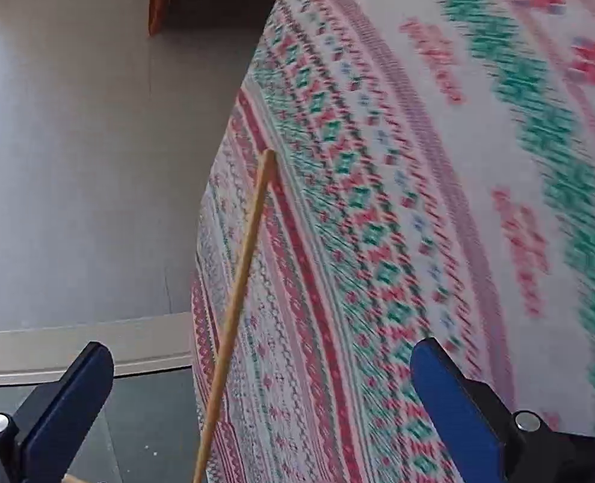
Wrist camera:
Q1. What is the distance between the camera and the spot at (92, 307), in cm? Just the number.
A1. 55.8

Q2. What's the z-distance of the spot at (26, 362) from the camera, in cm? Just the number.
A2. 40.9

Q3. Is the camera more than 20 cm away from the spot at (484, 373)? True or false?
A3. False

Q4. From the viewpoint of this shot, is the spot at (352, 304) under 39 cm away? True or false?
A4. True

